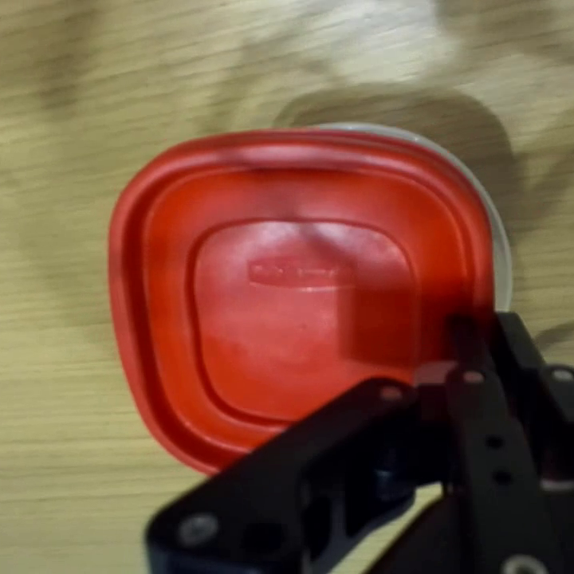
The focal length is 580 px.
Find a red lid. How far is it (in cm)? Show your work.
Position in the image: (301, 236)
Opposite edges: (118, 344), (469, 181)
Size in pixels = sqrt((469 - 118)^2 + (344 - 181)^2) = 387 px
True size ≈ 11.7 cm
Distance = focal length * true size / size in pixels = 580 * 11.7 / 387 = 17.5 cm
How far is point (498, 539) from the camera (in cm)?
7.4
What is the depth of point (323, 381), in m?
0.18
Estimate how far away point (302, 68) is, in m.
0.26
